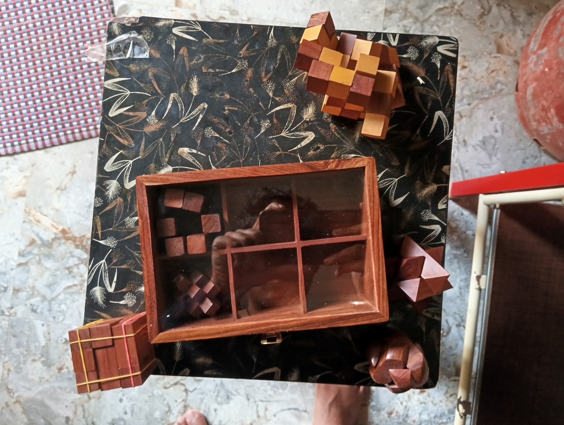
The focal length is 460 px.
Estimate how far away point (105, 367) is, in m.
0.435
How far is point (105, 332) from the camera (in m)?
0.435
